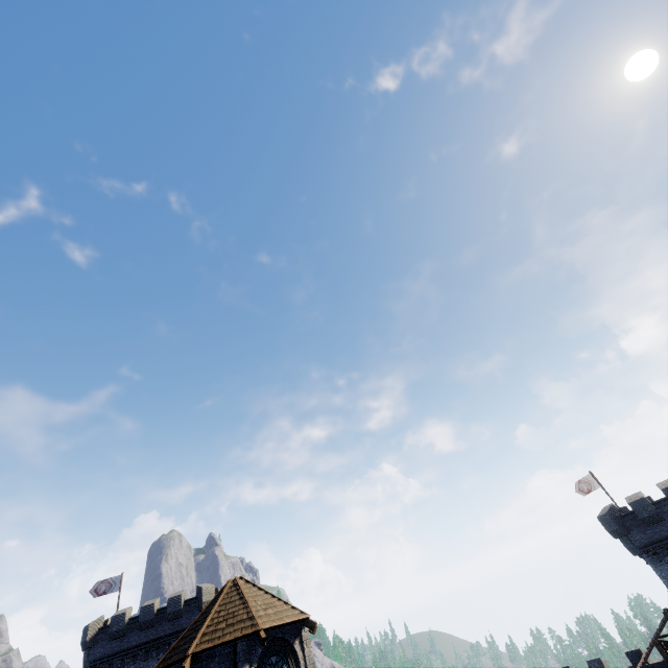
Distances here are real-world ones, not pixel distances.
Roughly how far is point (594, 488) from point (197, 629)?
39.0 meters

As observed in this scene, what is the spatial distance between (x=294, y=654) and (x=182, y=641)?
4.40 m

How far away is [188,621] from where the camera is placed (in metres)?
31.7

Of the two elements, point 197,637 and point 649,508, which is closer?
point 197,637

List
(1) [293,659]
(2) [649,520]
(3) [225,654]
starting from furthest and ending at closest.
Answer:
1. (2) [649,520]
2. (1) [293,659]
3. (3) [225,654]

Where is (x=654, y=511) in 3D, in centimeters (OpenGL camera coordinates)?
(2537, -1407, -2641)

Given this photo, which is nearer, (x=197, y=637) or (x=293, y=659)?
(x=197, y=637)

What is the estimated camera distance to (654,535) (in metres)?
26.3

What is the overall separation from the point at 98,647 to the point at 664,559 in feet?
159

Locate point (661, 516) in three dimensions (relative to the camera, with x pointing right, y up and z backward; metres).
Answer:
(25.66, -14.28, -26.19)

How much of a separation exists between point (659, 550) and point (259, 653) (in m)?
32.0

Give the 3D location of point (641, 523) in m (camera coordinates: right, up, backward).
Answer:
(24.88, -15.33, -27.03)

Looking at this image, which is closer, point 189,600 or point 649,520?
point 649,520

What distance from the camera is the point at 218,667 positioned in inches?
452

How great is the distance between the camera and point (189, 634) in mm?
13125

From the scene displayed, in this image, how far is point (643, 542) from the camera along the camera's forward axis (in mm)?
26594

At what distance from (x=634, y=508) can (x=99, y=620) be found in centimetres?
4873

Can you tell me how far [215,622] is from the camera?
12.8m

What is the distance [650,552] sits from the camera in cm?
2647

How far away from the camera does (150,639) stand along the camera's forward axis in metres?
30.8

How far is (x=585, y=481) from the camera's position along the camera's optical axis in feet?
116

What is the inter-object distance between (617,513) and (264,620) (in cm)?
3116

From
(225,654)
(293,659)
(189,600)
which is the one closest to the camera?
(225,654)
